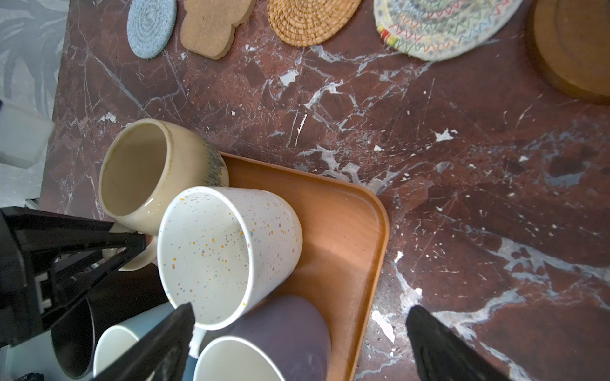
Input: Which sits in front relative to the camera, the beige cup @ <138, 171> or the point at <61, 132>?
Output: the beige cup @ <138, 171>
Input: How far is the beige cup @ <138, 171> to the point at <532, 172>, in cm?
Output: ~33.2 centimeters
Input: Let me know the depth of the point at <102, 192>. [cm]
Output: ~19.5 centimeters
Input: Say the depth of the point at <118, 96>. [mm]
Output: ~358 millimeters
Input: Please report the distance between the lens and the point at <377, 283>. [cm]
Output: ~19.1 centimeters
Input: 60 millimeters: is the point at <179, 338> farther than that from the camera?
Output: yes
